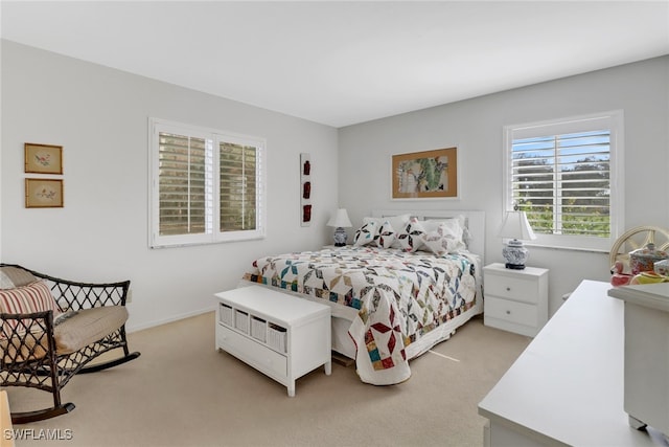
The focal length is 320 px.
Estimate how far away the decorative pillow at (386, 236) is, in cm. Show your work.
Edges: (388, 220), (378, 247)
Actual size ≈ 35.4 cm
Apparent size = √((388 - 378)² + (247 - 220)²) = 29 px
Distance = focal length × actual size / apparent size = 320 × 35.4 / 29 = 390.6 cm
